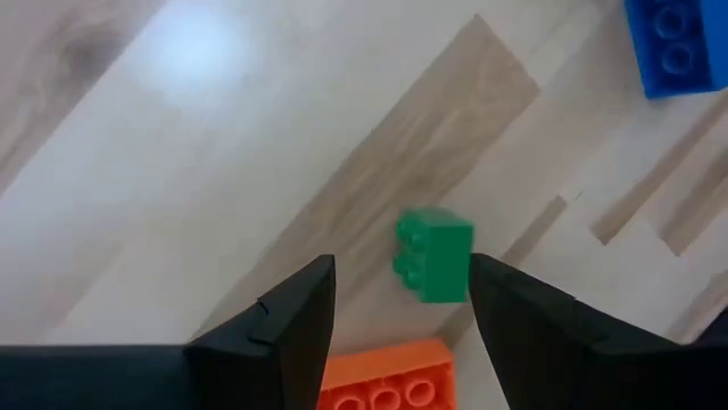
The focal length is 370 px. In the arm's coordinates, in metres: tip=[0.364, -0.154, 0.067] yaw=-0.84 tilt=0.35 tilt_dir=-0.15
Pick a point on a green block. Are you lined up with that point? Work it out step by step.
Green block: pixel (430, 263)
Going straight down, the gripper lands at: (356, 235)
Error right in the picture ≈ 0.021 m
Error up in the picture ≈ -0.007 m
Picture right, in the arm's axes = (cos(yaw), sin(yaw)) = (cos(-0.84), sin(-0.84)) = (0.667, -0.745)
Picture up, in the arm's axes = (-sin(yaw), cos(yaw)) = (0.745, 0.667)
Move = error right · picture right + error up · picture up = 0.021 · (0.667, -0.745) + (-0.007) · (0.745, 0.667) = (0.009, -0.020) m
New position = tip + move = (0.364, -0.154) + (0.009, -0.020) = (0.373, -0.174) m
Distance to move = √(0.009² + (-0.020)²) = 0.022 m
Lined up (within 0.02 m)? 0.022 ≥ 0.02, so no
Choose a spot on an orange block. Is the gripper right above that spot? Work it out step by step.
Orange block: pixel (395, 377)
Going straight down, the gripper lands at: (356, 235)
Error right in the picture ≈ 0.013 m
Error up in the picture ≈ -0.062 m
Picture right, in the arm's axes = (cos(yaw), sin(yaw)) = (cos(-0.84), sin(-0.84)) = (0.667, -0.745)
Picture up, in the arm's axes = (-sin(yaw), cos(yaw)) = (0.745, 0.667)
Move = error right · picture right + error up · picture up = 0.013 · (0.667, -0.745) + (-0.062) · (0.745, 0.667) = (-0.038, -0.051) m
New position = tip + move = (0.364, -0.154) + (-0.038, -0.051) = (0.326, -0.205) m
Distance to move = √((-0.038)² + (-0.051)²) = 0.064 m
Lined up (within 0.02 m)? 0.064 ≥ 0.02, so no
